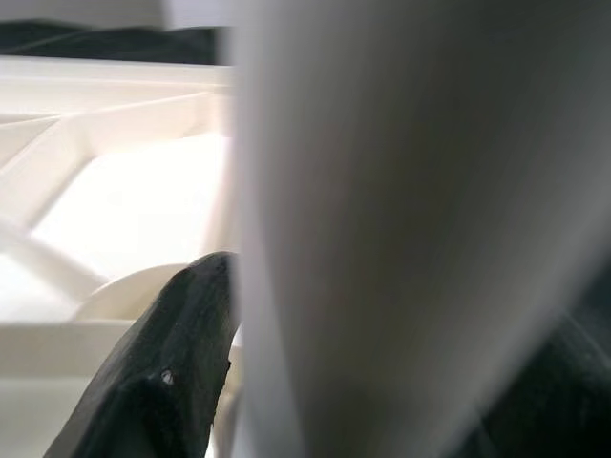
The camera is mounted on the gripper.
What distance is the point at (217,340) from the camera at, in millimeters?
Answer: roughly 76 mm
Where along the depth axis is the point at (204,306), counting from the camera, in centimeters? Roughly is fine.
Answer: roughly 7 cm
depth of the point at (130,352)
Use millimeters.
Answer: roughly 65 mm
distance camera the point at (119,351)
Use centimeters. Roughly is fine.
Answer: roughly 7 cm
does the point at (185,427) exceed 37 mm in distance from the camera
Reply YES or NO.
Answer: YES
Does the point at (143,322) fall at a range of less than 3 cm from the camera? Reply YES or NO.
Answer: NO
